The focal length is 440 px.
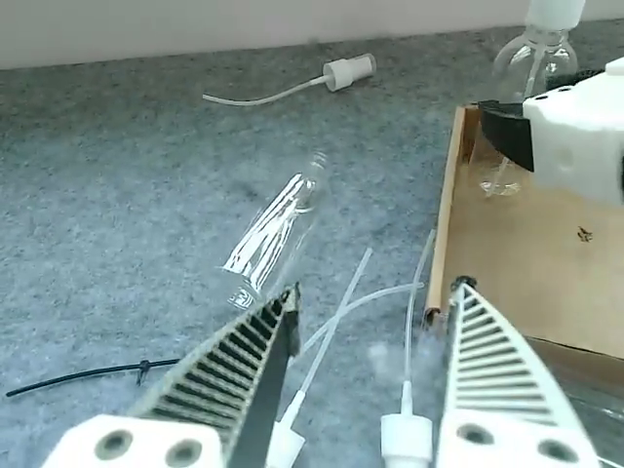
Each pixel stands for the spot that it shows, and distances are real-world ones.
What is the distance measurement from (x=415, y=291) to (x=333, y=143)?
0.14 meters

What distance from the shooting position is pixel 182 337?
9.75 inches

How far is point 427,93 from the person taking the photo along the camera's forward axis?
1.167 feet

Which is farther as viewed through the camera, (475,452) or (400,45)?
(400,45)

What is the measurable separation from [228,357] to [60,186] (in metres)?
0.29

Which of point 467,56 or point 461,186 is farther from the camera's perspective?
point 467,56

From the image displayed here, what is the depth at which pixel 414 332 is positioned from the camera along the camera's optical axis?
0.768ft

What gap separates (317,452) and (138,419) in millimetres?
146

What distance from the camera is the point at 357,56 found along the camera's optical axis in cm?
39.8

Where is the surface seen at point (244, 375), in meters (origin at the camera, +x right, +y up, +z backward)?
(-0.015, -0.031, -0.098)

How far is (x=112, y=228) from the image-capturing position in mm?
303

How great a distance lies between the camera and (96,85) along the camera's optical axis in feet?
1.36

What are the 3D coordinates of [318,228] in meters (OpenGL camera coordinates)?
(0.005, 0.003, -0.284)

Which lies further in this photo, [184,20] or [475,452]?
[184,20]

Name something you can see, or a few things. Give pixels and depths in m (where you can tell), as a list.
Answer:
- box (546, 264): 0.250 m
- black cable tie (89, 374)
- uncapped bottle (278, 229): 0.260 m

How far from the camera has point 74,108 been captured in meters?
0.40

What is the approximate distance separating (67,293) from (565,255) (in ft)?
0.98

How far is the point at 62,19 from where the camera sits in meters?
0.41
